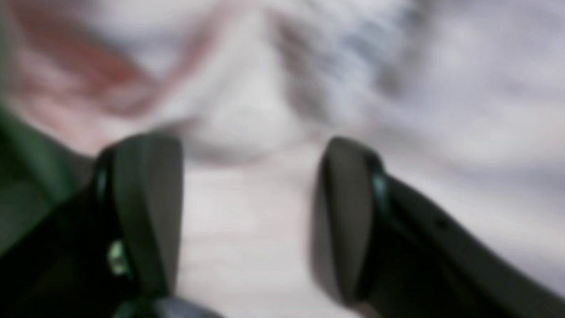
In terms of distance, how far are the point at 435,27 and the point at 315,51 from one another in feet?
0.124

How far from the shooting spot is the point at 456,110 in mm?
128

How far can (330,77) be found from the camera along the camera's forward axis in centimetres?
13.1

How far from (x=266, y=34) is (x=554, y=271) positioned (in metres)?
0.118

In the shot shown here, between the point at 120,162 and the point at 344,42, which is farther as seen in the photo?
the point at 344,42

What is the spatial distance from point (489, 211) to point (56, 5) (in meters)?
0.164

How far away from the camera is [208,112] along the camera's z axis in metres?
0.129

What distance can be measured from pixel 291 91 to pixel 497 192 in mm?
73

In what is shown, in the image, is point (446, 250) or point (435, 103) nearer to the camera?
point (446, 250)

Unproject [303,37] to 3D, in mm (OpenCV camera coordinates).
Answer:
(6, -39, 131)

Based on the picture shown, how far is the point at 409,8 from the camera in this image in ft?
0.430

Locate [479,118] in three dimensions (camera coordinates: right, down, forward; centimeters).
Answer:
(6.1, -1.2, 12.7)

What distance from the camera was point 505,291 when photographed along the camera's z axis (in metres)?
0.061

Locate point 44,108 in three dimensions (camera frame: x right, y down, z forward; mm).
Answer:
(-86, -18, 135)

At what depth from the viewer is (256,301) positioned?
122mm

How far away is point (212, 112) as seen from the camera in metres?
0.129

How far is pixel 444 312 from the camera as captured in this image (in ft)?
0.229

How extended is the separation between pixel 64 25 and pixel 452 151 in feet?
0.457

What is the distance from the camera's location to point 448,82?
128mm

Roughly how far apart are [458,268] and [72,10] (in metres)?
0.144

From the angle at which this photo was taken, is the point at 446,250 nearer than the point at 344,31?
Yes
